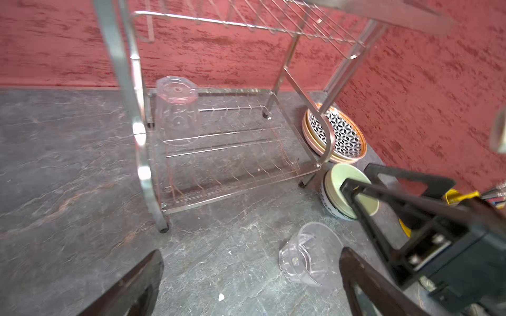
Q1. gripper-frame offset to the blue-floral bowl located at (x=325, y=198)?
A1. right: 163 millimetres; down: 155 millimetres; forward: 238 millimetres

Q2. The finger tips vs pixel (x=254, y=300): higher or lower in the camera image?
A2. higher

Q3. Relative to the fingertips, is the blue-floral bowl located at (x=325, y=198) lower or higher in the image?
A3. higher

